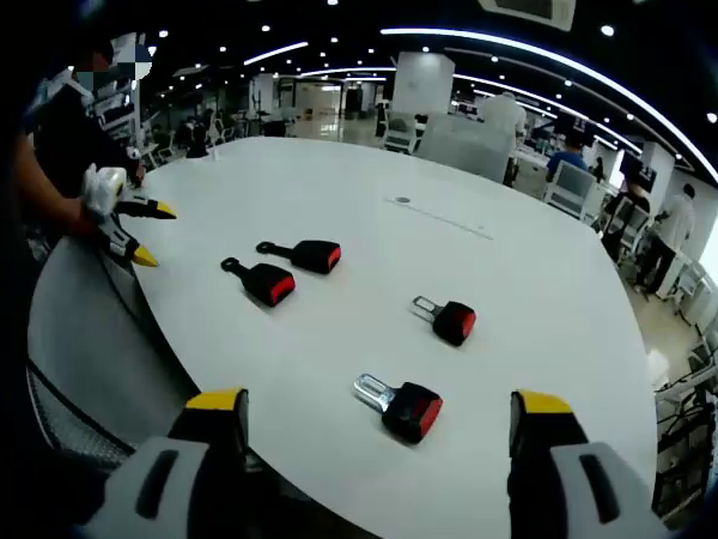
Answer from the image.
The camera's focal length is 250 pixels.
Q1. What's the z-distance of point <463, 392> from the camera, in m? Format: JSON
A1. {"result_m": 0.240}

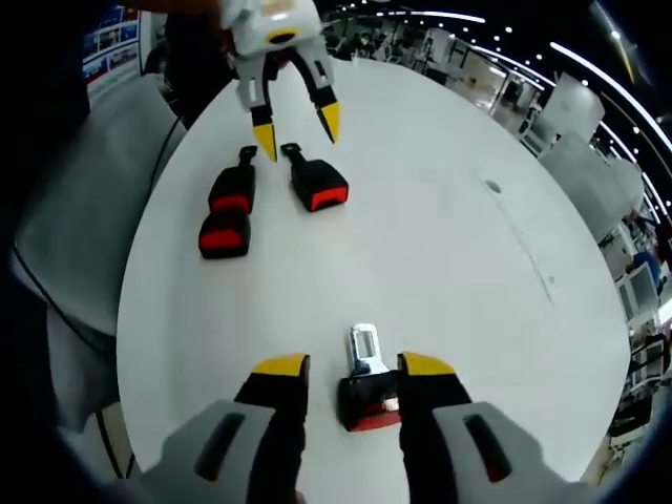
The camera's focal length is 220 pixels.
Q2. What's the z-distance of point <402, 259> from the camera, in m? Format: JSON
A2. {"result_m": 0.233}

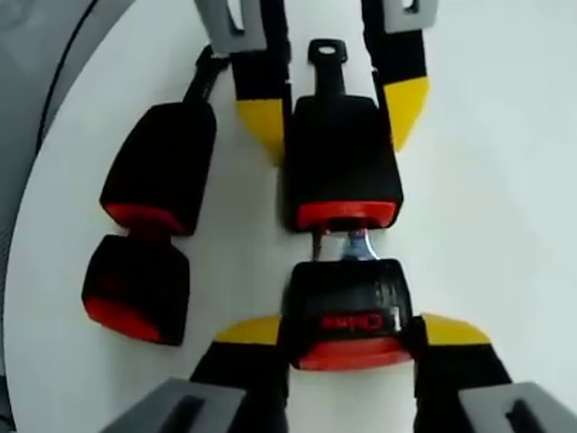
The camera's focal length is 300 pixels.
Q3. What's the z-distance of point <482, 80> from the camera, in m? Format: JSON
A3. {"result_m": 0.185}

